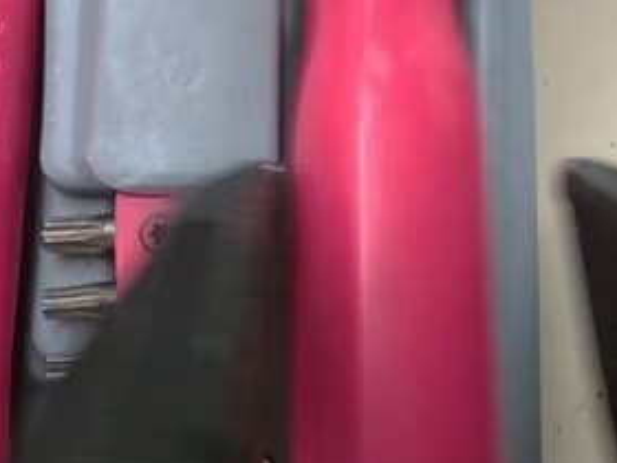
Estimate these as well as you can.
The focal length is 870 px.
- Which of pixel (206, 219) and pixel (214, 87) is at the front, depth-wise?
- Pixel (206, 219), it seems.
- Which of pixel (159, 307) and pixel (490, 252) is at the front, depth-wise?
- Pixel (159, 307), it seems.
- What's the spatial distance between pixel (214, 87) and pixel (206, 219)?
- roughly 2.9 cm
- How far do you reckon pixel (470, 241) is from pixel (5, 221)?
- Best guess: 5.2 cm.
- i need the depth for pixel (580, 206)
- About 8.5 cm from the camera.
